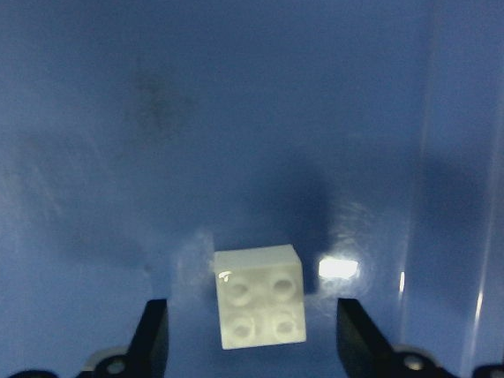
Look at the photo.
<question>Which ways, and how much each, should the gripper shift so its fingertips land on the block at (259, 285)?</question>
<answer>0.0 inches right, 0.5 inches up and 0.2 inches back in the hand's frame.</answer>
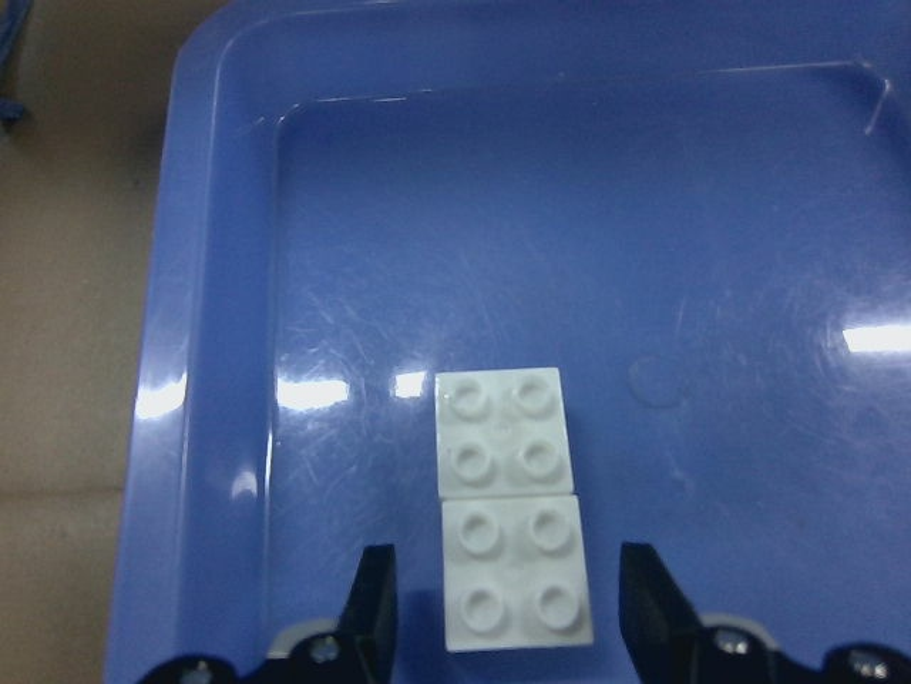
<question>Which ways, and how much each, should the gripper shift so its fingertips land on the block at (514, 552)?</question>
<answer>0.0 inches right, 0.4 inches up and 0.3 inches back in the hand's frame.</answer>
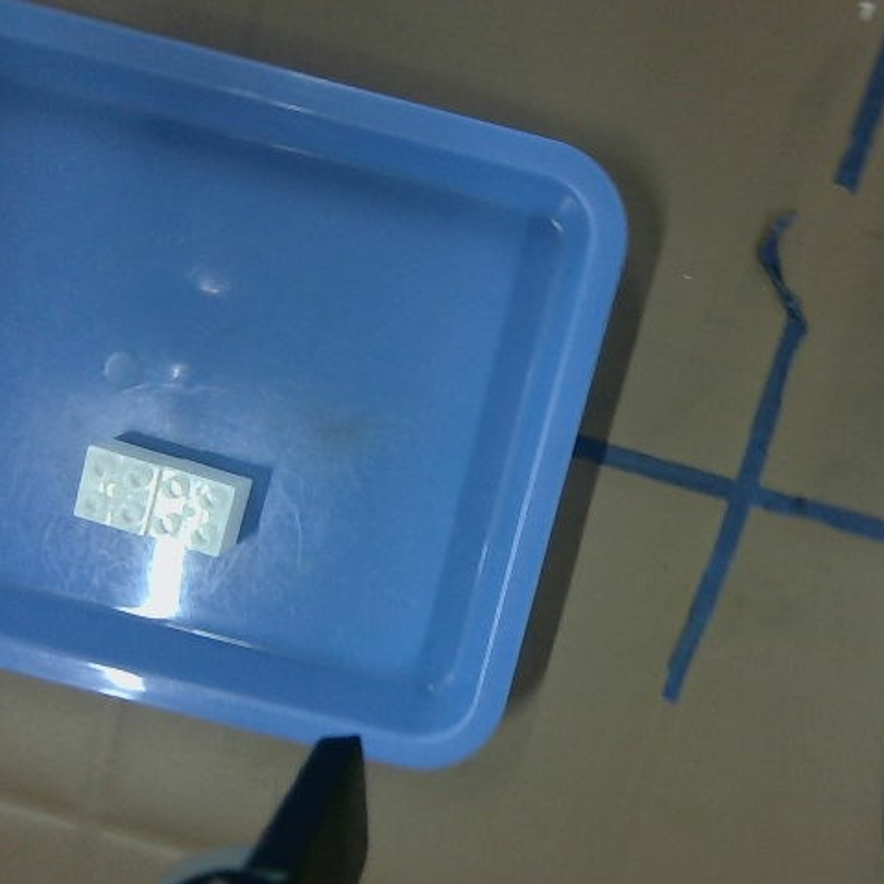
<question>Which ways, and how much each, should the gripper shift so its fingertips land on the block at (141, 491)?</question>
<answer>7.5 inches left, 0.5 inches up and 8.1 inches forward in the hand's frame.</answer>
